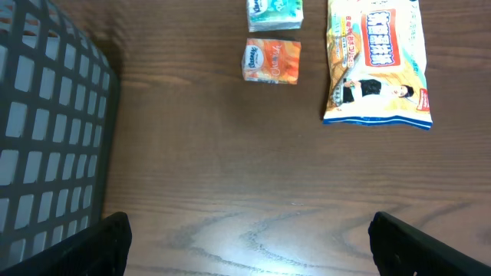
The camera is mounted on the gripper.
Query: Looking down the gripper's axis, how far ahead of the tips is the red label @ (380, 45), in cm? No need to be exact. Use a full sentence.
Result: In the gripper's forward direction, the gap from the tips to the red label @ (380, 45) measures 26 centimeters.
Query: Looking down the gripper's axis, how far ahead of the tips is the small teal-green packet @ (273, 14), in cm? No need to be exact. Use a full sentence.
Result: In the gripper's forward direction, the gap from the tips to the small teal-green packet @ (273, 14) measures 30 centimeters.
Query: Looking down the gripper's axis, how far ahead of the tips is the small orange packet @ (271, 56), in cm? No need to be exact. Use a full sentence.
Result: In the gripper's forward direction, the gap from the tips to the small orange packet @ (271, 56) measures 27 centimeters.
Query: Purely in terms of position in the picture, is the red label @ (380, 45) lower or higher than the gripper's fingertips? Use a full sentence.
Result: In the picture, the red label @ (380, 45) appears higher than the gripper's fingertips.
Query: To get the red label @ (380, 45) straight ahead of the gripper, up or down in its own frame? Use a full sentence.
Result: To aim directly at the red label @ (380, 45), the end effector must shift, in its own frame, up.
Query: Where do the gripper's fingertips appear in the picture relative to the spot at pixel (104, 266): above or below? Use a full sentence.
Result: In the picture, the gripper's fingertips are above the spot at pixel (104, 266).
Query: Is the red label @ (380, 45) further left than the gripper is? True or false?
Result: false
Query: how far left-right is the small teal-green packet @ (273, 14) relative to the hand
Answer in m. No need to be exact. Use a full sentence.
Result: With respect to the gripper tips, the lateral displacement of the small teal-green packet @ (273, 14) is 0.04 meters to the right.
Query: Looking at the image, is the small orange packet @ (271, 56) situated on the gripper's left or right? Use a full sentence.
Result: The lateral correction needed for the small orange packet @ (271, 56) is to the right.
